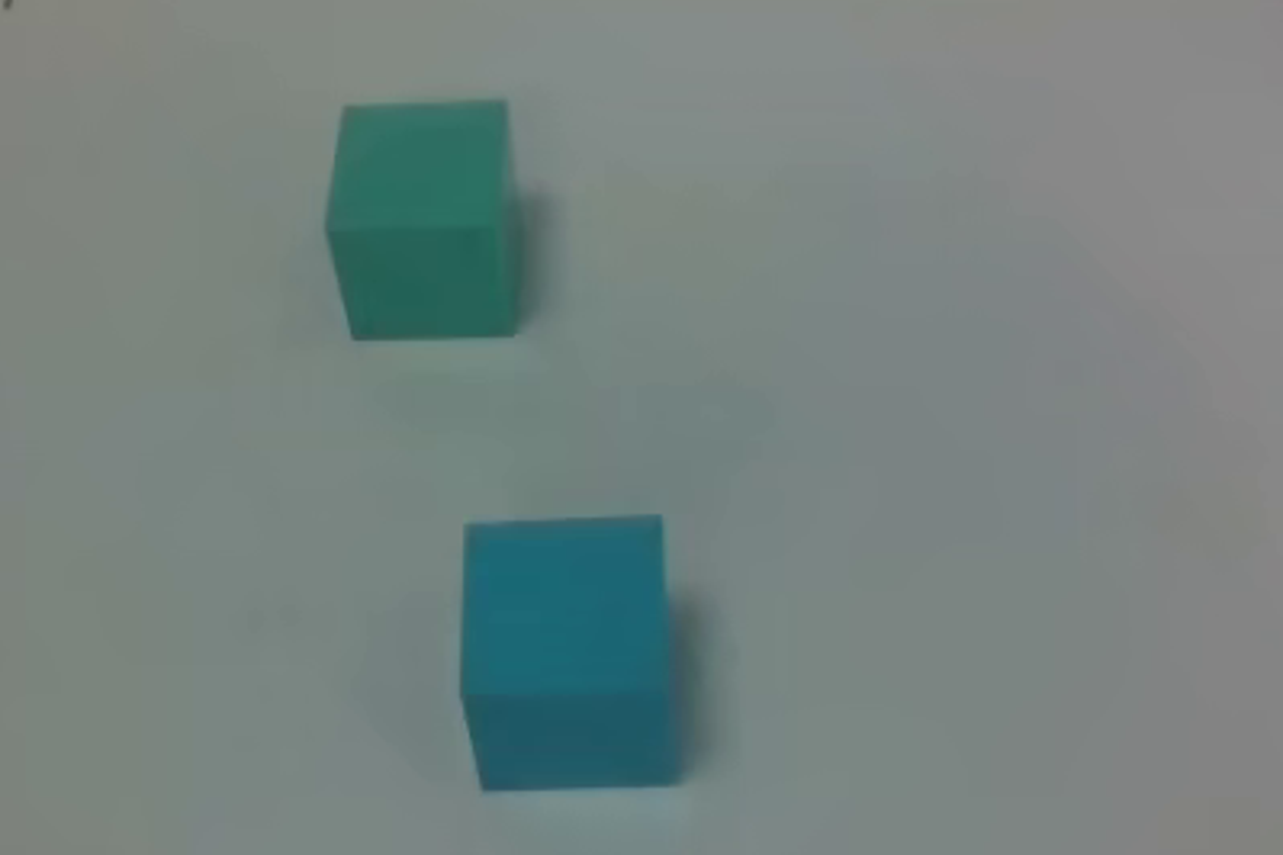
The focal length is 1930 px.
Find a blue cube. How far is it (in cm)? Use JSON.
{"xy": [570, 621], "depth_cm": 35.3}
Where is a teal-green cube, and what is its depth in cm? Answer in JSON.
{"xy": [419, 220], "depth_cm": 42.3}
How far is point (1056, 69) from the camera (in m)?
0.497
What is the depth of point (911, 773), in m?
0.374
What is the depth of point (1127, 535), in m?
0.405
